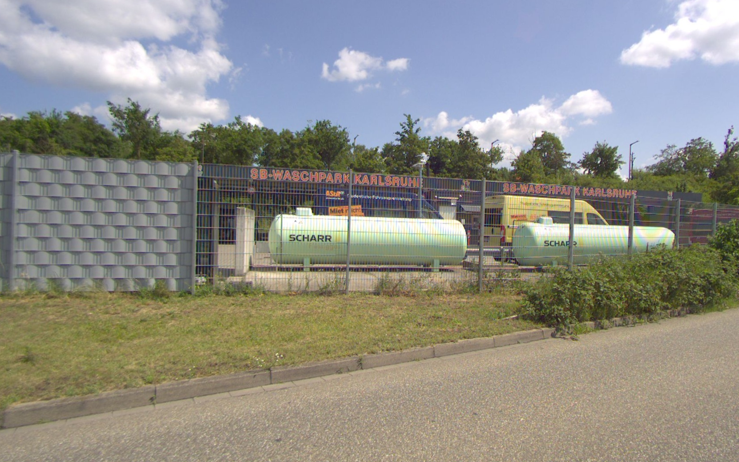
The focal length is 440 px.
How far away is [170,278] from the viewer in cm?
723

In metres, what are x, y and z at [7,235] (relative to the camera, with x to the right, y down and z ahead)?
(-5.35, 0.07, 6.74)

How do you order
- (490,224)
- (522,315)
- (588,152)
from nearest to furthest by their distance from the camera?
(522,315), (490,224), (588,152)

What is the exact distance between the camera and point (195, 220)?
7.78 metres

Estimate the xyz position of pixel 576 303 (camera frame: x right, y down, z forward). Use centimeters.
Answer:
(330, 112, 685)

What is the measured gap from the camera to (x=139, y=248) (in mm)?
7135

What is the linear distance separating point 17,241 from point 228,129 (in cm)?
6392

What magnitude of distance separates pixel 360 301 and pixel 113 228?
13.3 ft

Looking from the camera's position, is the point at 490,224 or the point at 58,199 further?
the point at 490,224

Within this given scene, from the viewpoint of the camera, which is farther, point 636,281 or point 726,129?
point 726,129

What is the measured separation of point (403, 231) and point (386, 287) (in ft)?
12.4

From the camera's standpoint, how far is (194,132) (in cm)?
7964

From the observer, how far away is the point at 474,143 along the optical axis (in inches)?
2160

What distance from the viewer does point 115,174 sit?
7.03 m

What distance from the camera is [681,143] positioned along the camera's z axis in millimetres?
76094

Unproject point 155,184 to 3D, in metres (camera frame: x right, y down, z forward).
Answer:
(-3.42, -0.72, 7.17)

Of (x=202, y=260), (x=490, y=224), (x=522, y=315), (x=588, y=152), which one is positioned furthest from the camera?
(x=588, y=152)

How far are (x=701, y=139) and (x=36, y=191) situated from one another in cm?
9304

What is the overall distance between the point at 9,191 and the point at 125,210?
1579 millimetres

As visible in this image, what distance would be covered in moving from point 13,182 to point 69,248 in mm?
1188

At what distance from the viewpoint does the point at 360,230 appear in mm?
11368

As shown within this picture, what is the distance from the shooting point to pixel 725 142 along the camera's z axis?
75034 millimetres

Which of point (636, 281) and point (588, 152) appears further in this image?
point (588, 152)
